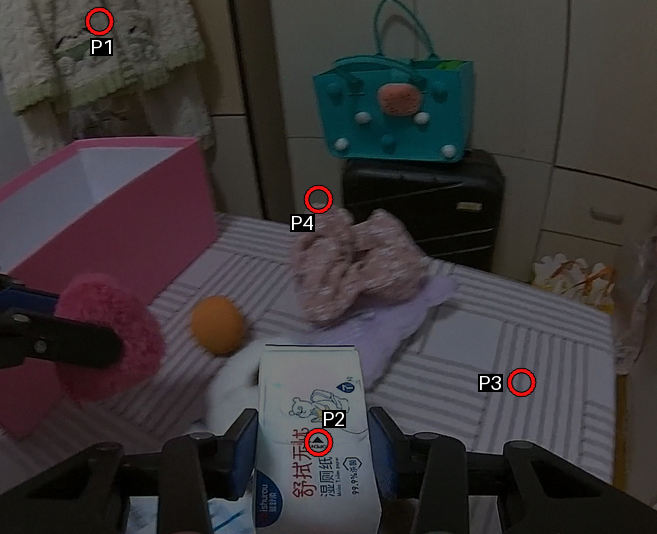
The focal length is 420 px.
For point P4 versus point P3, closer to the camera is point P3.
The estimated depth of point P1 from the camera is 80.9 cm.
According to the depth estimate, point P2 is 12.7 cm from the camera.
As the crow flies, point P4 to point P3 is 99.5 cm.
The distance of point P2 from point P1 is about 109.8 cm.
